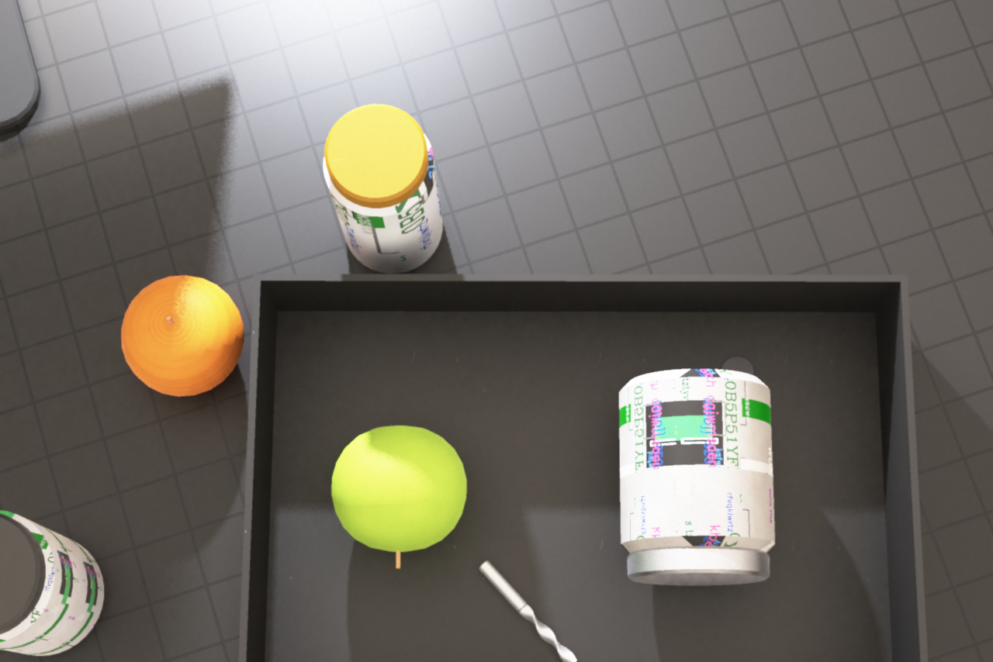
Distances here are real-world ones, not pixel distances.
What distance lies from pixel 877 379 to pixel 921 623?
0.556ft

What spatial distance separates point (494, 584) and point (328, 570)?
0.100m

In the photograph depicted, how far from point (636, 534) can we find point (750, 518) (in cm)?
6.4

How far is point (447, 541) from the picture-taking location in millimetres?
1038

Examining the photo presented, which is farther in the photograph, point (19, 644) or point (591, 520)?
point (591, 520)

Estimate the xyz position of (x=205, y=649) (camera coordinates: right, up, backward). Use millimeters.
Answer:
(-173, -190, -1027)

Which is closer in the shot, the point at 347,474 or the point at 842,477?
the point at 347,474

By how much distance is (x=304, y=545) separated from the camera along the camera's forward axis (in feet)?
3.405

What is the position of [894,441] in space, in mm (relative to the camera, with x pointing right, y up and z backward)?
(234, -65, -1012)

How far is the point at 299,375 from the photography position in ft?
3.487

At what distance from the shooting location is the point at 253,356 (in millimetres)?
992

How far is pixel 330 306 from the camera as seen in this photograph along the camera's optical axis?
1.061 m

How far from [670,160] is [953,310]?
0.200 m

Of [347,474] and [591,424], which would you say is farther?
[591,424]

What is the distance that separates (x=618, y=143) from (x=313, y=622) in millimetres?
356

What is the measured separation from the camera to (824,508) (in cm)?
104.0

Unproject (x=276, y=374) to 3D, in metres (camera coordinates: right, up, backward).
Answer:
(-0.136, -0.027, -1.063)

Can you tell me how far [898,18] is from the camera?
1.117 meters

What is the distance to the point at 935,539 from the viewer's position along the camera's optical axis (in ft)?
3.404

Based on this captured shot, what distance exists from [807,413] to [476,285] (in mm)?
221

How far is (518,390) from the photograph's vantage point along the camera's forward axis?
1.059 meters
